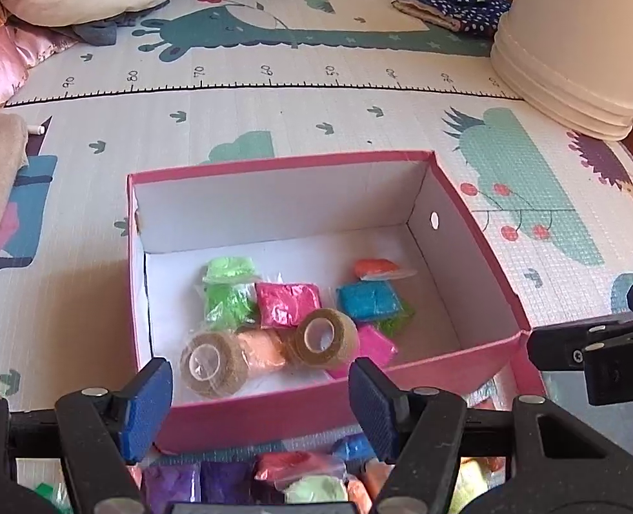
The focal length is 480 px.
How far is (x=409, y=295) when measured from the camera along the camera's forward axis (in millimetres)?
470

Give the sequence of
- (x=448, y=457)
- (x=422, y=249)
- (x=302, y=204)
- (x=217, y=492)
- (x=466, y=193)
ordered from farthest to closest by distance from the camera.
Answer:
(x=466, y=193) → (x=422, y=249) → (x=302, y=204) → (x=217, y=492) → (x=448, y=457)

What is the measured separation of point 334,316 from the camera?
1.265 ft

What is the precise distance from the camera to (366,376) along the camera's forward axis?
12.7cm

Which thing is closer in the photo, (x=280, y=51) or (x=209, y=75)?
(x=209, y=75)

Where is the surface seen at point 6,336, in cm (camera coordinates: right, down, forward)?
(-28.6, 7.6, 37.8)

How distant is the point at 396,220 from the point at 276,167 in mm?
164

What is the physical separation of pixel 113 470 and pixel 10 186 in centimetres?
52.6

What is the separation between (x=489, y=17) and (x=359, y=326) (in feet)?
2.77

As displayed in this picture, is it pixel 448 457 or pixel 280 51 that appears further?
pixel 280 51

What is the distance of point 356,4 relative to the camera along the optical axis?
911 mm

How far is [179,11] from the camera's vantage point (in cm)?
80.6

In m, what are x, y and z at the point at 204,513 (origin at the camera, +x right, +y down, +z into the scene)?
(-0.015, 0.035, 0.058)

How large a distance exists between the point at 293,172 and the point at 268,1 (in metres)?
0.63

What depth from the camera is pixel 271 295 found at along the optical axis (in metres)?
0.41

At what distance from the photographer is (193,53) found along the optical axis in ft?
2.32

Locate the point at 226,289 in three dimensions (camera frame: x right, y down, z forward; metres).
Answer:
(-0.078, 0.028, 0.413)

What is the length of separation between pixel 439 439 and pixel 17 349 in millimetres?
415

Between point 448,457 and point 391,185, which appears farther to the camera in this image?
point 391,185

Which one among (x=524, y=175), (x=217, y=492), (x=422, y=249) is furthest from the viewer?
(x=524, y=175)

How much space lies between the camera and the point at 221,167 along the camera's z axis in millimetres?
396

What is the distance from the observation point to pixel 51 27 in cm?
68.2

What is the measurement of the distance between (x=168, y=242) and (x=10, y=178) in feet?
0.73
